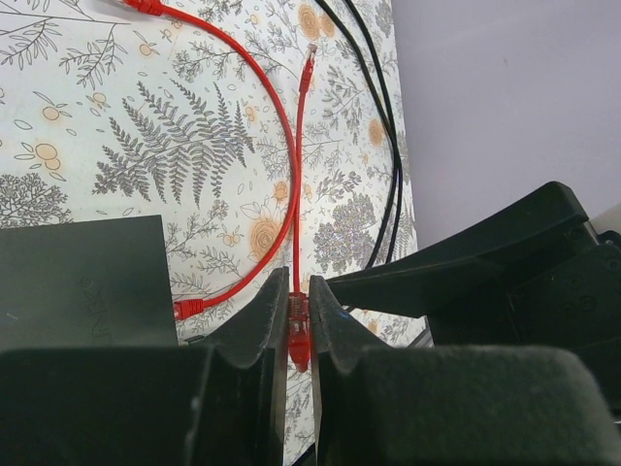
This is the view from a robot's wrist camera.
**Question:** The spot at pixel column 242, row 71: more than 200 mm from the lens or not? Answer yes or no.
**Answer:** yes

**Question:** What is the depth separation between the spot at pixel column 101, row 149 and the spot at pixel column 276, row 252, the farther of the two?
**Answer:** 131 mm

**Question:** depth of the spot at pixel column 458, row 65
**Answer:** 616 mm

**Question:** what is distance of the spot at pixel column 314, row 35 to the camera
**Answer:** 447 mm

